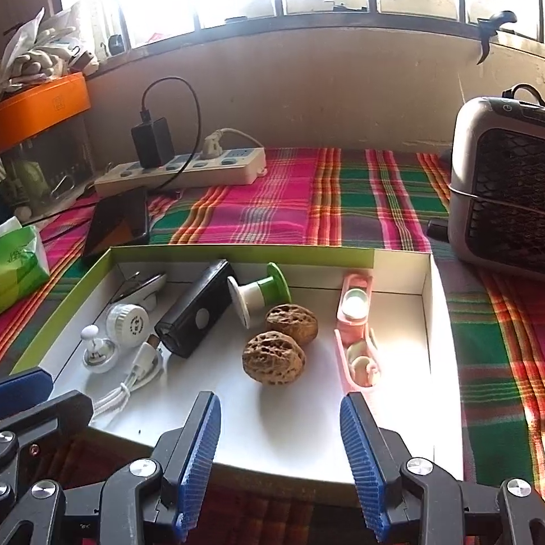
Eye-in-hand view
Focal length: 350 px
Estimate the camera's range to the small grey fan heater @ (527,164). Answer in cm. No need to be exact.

About 17 centimeters.

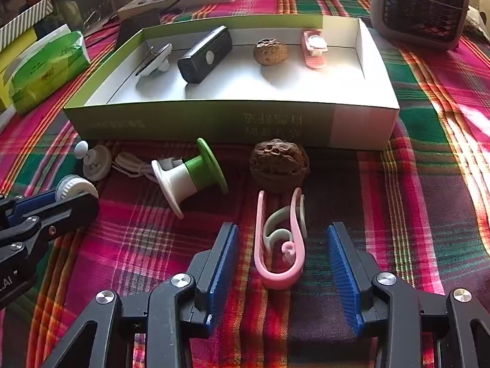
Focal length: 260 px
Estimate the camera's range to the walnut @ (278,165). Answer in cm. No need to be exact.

About 13 centimeters.

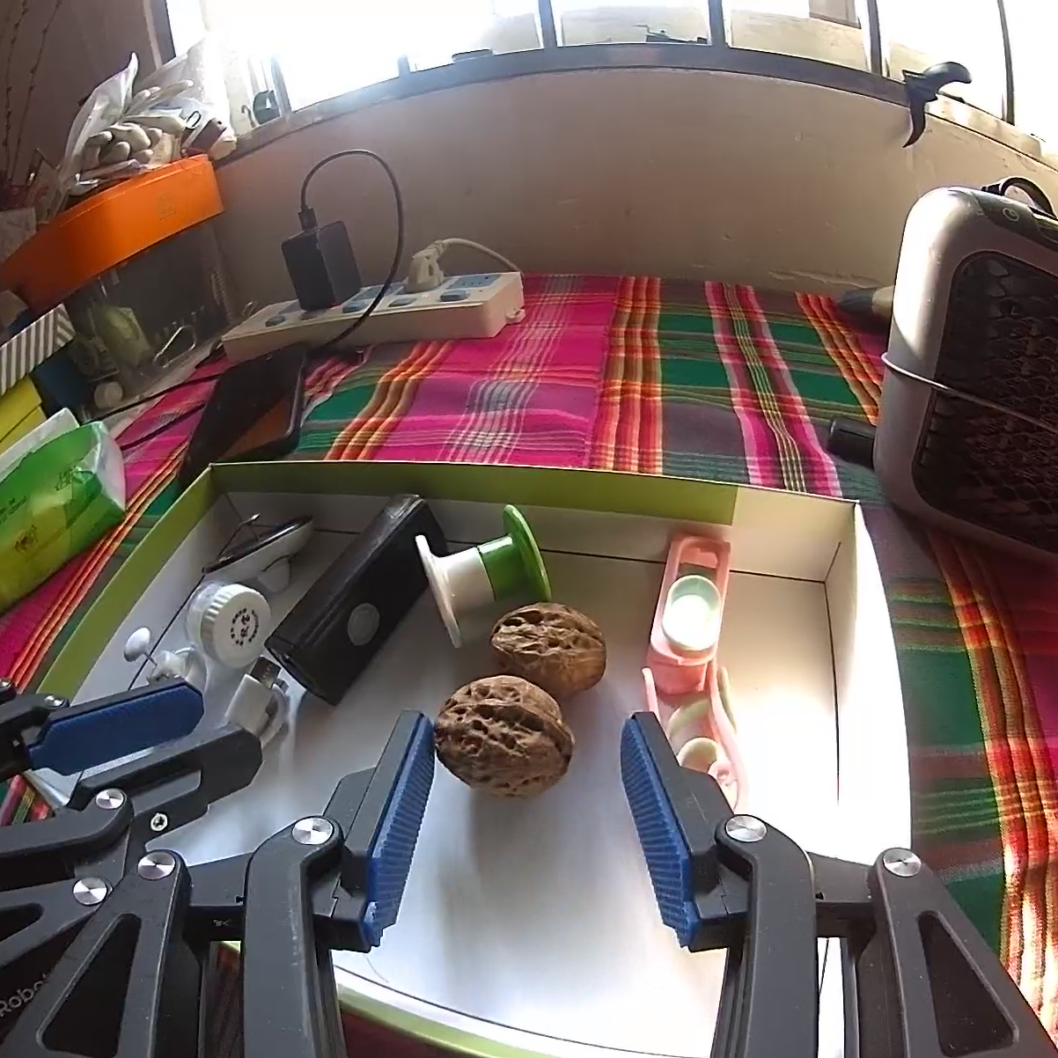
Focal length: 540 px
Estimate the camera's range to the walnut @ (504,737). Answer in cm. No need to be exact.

About 11 centimeters.

